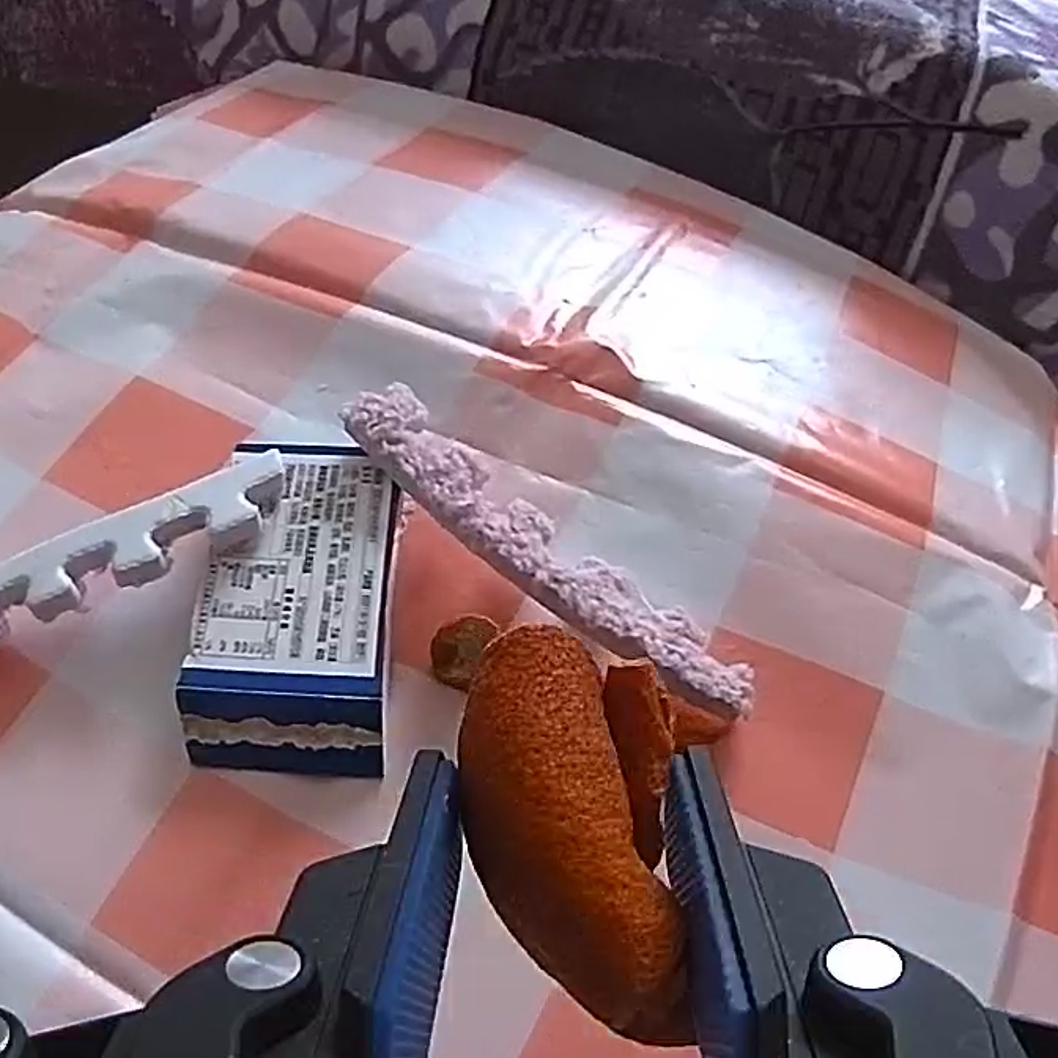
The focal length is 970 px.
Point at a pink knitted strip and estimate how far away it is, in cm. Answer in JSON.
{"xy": [438, 473], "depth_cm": 28.8}
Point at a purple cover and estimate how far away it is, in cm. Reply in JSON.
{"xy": [972, 81], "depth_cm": 42.9}
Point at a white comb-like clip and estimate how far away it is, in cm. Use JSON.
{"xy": [131, 543], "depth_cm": 25.9}
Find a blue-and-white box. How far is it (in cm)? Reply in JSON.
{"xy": [288, 643], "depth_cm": 25.7}
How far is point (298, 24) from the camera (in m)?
0.523
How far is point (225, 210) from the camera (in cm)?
39.1
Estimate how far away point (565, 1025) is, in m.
0.220
